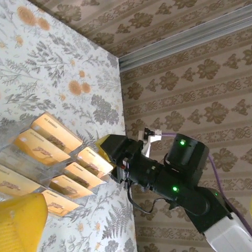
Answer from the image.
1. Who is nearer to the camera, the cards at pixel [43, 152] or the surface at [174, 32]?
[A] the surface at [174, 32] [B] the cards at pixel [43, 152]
[B]
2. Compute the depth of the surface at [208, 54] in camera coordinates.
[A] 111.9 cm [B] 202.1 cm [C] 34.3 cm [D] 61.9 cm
[D]
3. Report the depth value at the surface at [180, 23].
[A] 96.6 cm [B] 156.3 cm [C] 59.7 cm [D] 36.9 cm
[C]
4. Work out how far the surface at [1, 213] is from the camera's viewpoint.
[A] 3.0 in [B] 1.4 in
[A]
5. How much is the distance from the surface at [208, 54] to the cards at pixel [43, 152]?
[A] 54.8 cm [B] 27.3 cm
[A]
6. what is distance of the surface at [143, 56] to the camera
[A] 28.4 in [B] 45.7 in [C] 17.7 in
[A]
